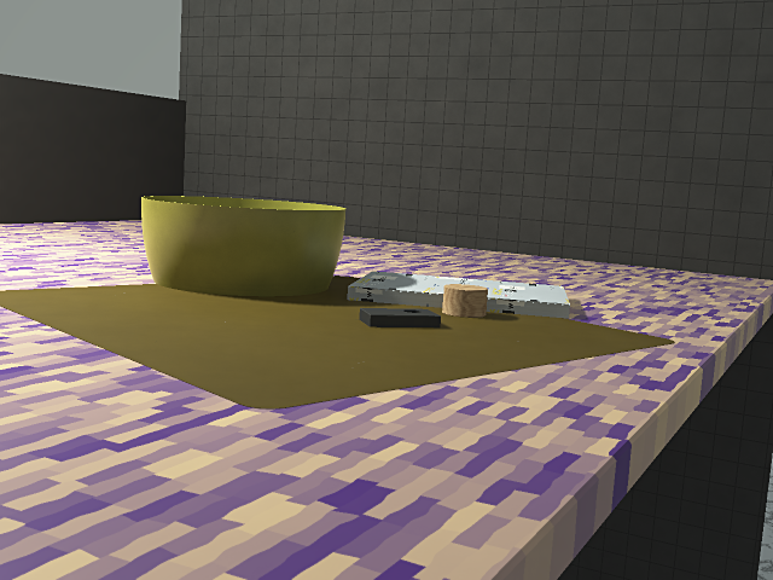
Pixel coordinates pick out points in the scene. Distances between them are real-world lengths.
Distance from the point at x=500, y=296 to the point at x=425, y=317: 14.6 centimeters
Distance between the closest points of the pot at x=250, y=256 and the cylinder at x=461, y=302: 13.1 centimeters
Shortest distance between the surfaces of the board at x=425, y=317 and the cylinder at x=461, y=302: 4.2 centimeters
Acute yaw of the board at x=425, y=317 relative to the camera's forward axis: 73 deg
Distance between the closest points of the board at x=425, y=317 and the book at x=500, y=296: 8.1 centimeters
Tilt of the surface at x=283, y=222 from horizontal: 88 deg
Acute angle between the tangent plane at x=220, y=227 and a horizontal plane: 87 deg
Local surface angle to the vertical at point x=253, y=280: 16 deg
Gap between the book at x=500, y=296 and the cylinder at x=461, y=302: 0.6 centimeters
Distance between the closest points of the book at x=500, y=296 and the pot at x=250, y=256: 2.7 centimeters
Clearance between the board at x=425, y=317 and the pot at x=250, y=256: 12.6 centimeters
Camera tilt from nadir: 82 deg
